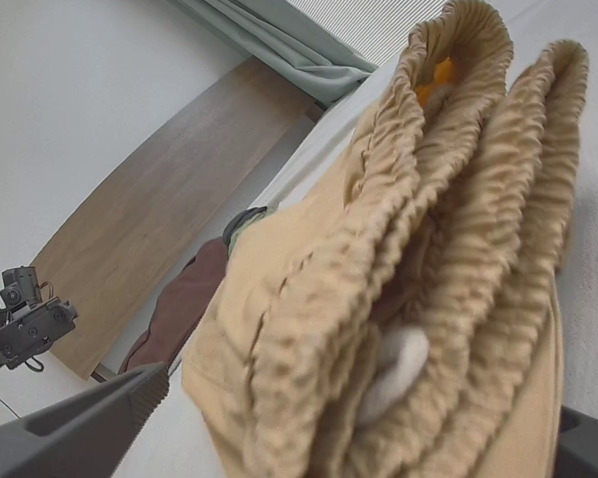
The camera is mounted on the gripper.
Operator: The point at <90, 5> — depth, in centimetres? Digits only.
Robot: 93.2
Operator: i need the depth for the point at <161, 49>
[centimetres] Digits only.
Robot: 106.5
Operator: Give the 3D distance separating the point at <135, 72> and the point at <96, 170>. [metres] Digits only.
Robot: 0.478
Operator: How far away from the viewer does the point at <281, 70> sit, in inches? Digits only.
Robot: 44.6
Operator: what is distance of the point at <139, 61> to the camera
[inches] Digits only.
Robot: 40.1
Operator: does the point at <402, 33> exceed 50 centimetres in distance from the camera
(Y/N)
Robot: Y
